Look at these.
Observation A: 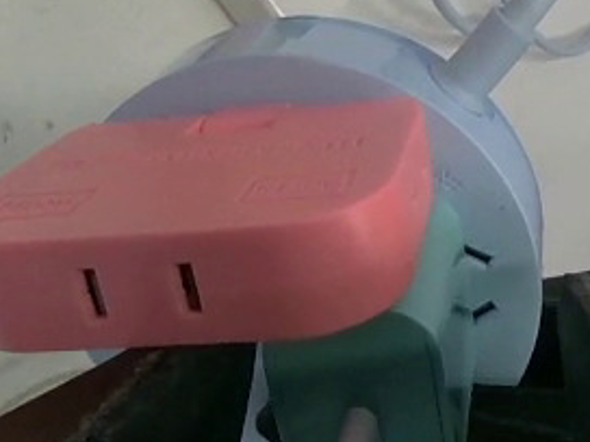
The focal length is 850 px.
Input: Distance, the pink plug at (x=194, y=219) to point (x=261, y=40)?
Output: 6.1 cm
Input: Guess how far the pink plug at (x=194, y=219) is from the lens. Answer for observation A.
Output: 10.9 cm
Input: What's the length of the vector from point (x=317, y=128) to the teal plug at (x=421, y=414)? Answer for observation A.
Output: 4.7 cm
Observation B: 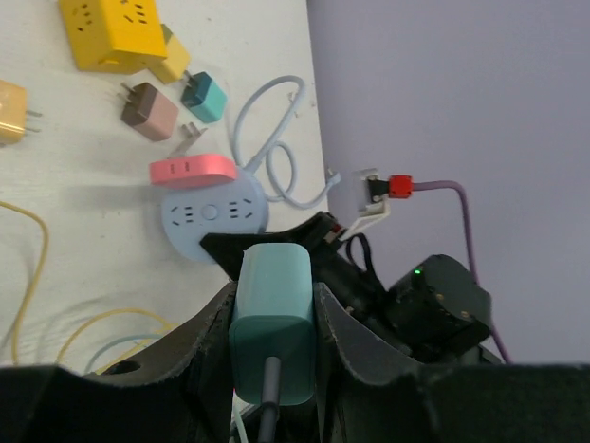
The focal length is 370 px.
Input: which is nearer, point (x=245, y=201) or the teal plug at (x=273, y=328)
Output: the teal plug at (x=273, y=328)
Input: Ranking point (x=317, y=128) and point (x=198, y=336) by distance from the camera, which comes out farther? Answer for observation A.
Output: point (x=317, y=128)
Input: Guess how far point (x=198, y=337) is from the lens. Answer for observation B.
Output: 9.2 cm
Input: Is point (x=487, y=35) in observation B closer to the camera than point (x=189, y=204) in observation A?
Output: no
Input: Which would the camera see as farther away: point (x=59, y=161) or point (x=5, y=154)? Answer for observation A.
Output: point (x=5, y=154)
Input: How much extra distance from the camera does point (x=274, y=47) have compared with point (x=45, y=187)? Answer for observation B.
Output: 30.8 cm
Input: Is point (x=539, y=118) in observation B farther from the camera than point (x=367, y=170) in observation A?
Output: yes
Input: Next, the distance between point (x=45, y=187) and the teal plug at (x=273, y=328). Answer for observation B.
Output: 28.0 cm
